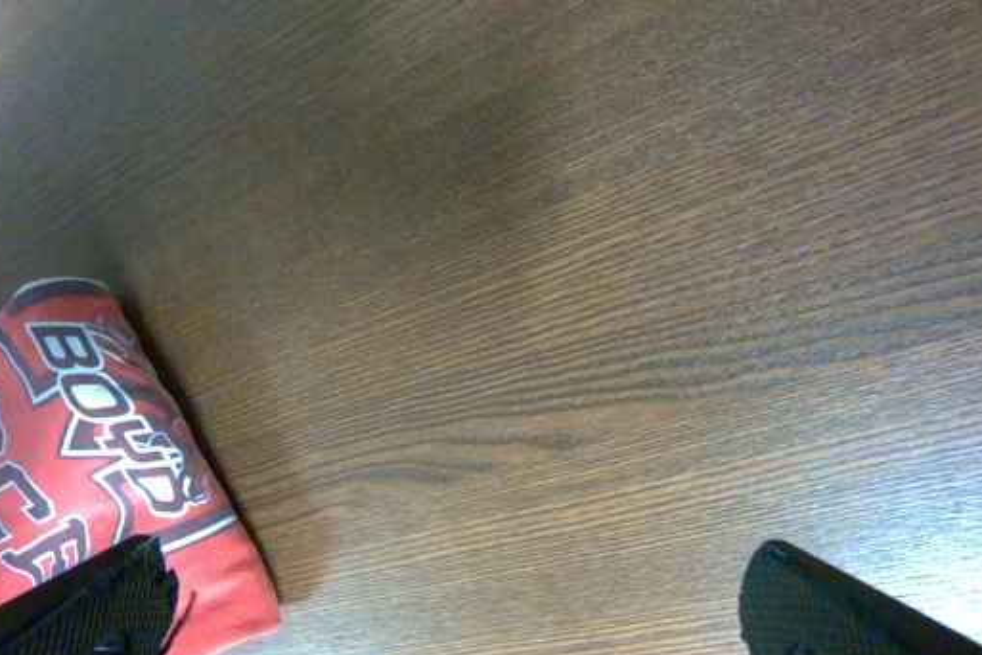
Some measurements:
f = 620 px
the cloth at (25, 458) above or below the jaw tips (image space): above
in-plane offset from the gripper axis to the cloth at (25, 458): left: 7.2 inches; down: 3.2 inches
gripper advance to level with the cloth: 5.6 inches
